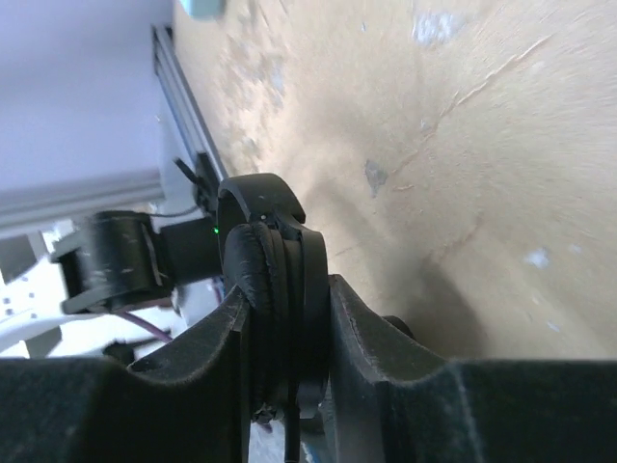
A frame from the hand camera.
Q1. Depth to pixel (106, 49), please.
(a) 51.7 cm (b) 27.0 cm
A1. a

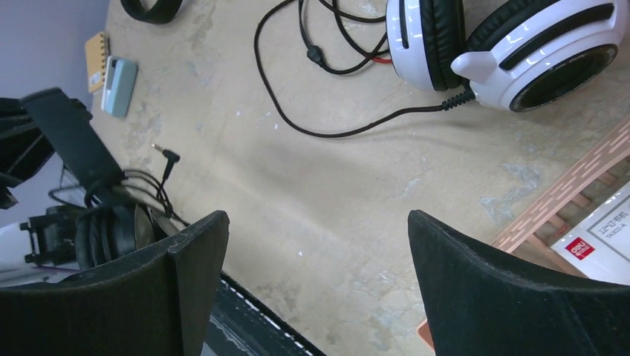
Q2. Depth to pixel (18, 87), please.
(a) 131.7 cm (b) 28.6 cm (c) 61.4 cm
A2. c

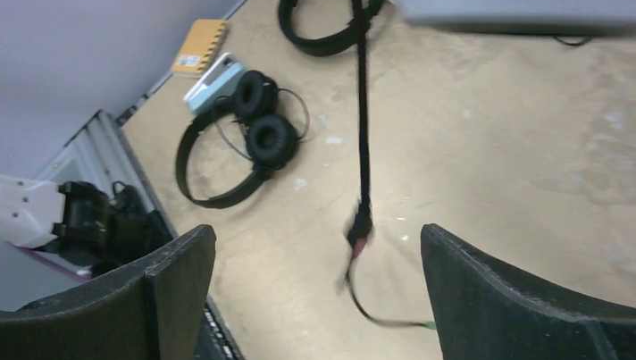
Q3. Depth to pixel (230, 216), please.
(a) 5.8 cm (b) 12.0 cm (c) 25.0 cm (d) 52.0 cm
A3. d

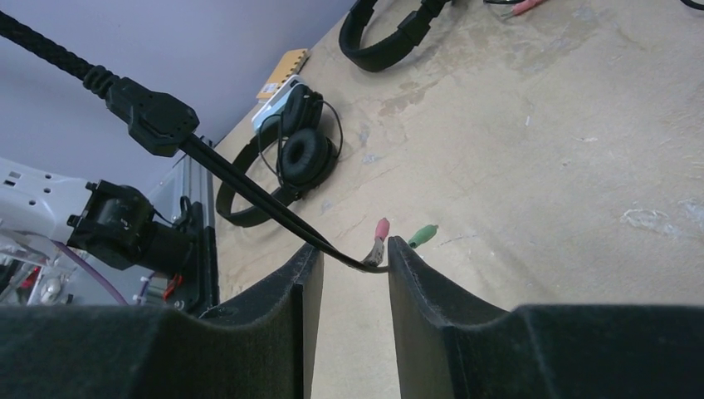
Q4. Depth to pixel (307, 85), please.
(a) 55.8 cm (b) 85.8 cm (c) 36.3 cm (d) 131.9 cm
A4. a

